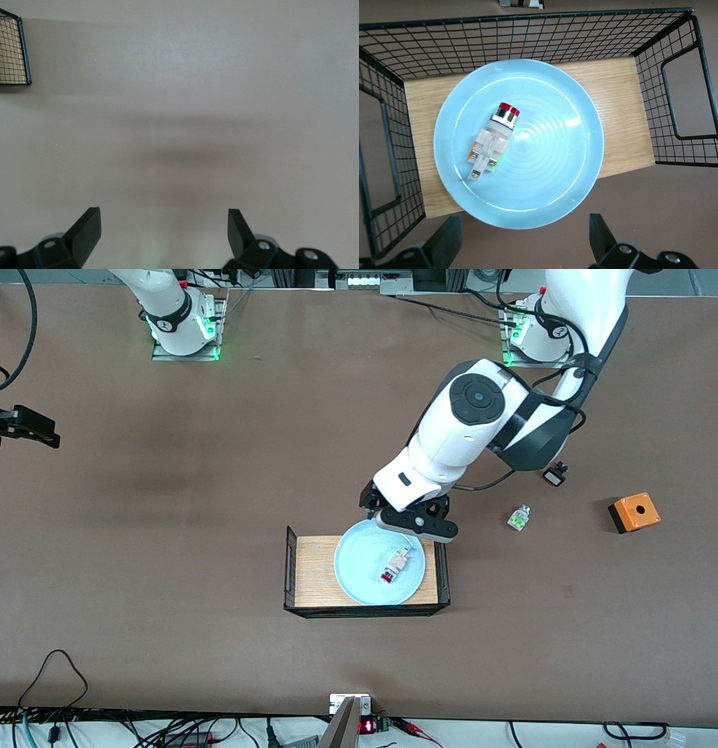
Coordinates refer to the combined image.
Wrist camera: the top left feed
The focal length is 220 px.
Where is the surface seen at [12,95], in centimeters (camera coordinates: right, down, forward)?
(-44.2, -10.4, 56.2)

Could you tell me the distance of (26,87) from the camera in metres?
0.557

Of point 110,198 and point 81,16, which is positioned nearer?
point 81,16

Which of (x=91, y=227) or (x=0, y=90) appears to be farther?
(x=0, y=90)

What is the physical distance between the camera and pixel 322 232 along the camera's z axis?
0.651 m

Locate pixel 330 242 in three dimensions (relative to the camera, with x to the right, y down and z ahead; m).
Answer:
(0.457, 0.327, 0.660)

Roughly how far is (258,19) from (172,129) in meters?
0.337

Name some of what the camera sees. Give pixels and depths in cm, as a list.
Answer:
- tray (14,53): 51.1 cm

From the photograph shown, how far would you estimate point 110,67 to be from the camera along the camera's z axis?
0.542m

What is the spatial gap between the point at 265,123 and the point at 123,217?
0.489 metres

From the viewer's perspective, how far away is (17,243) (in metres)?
0.672

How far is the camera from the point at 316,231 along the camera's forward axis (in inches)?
25.63

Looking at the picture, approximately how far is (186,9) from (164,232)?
61.3 cm

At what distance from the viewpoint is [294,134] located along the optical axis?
1.901 feet

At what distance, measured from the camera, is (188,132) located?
0.581 meters

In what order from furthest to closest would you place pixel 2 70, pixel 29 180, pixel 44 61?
1. pixel 29 180
2. pixel 44 61
3. pixel 2 70

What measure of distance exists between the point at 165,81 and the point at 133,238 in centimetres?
47.8

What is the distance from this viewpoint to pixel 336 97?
554 millimetres
